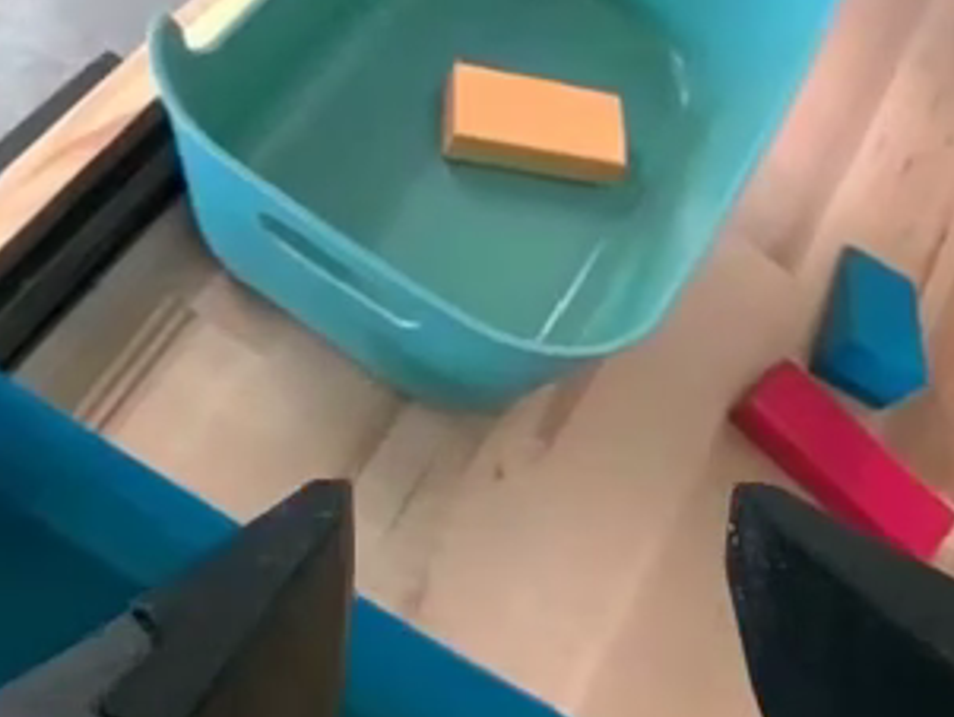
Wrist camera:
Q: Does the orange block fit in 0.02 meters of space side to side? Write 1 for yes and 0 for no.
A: 0
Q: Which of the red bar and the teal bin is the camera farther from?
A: The red bar
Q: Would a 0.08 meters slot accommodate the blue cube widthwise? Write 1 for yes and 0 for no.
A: 1
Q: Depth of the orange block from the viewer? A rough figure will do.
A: Approximately 0.34 meters
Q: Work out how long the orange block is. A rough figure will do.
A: Approximately 0.06 meters
